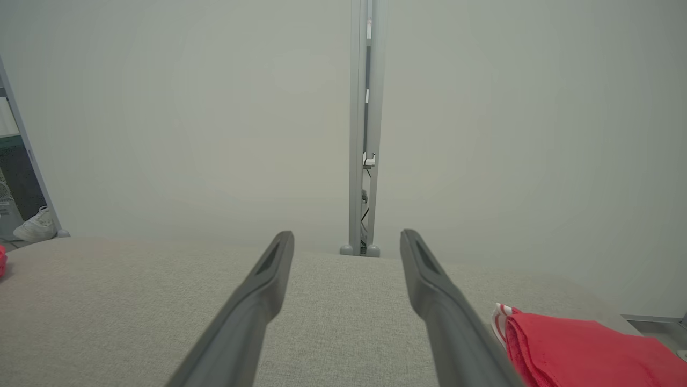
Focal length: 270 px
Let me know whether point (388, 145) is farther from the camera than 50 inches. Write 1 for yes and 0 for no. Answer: 0
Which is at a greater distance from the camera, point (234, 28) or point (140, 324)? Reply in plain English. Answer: It would be point (234, 28).
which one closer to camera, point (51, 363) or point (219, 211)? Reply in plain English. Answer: Point (51, 363) is nearer the lens.
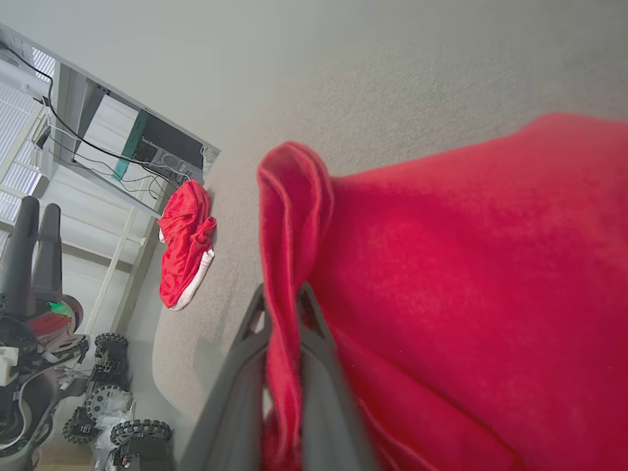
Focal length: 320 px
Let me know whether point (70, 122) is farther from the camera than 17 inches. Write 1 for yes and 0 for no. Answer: 1
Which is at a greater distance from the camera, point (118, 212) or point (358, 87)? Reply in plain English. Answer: It would be point (118, 212).
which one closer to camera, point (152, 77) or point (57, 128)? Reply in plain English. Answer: Point (152, 77) is nearer the lens.
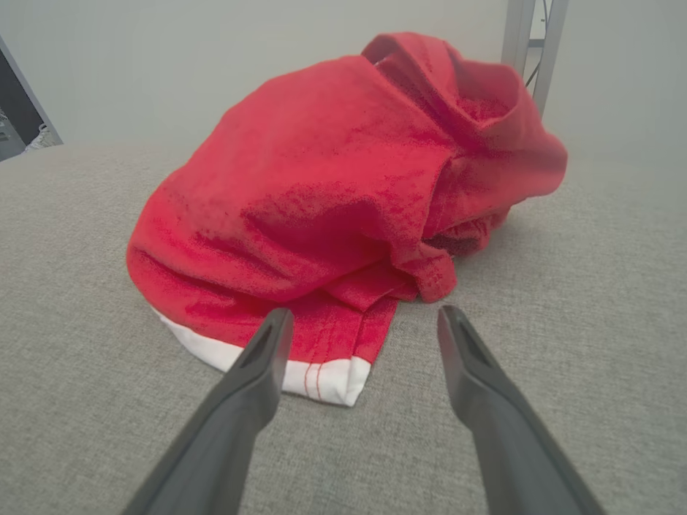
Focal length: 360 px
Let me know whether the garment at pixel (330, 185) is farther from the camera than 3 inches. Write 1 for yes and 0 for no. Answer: 1
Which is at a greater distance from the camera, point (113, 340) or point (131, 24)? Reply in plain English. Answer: It would be point (131, 24).
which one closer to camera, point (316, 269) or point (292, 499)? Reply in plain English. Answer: Point (292, 499) is nearer the lens.
